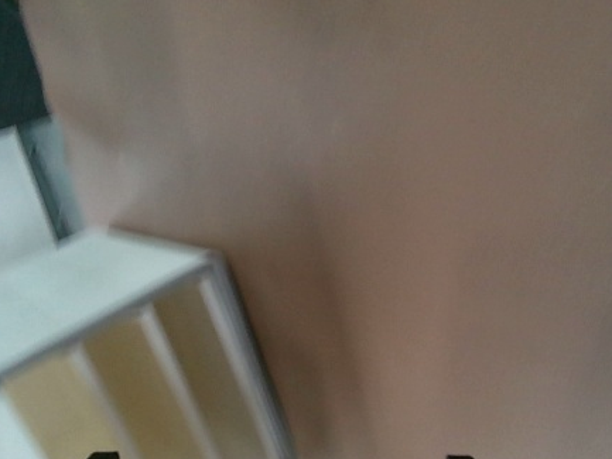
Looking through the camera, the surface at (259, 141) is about 16 inches away.
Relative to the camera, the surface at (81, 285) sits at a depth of 22 inches.
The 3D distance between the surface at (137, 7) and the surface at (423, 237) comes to 12 inches.
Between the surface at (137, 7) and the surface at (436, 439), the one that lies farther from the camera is the surface at (137, 7).
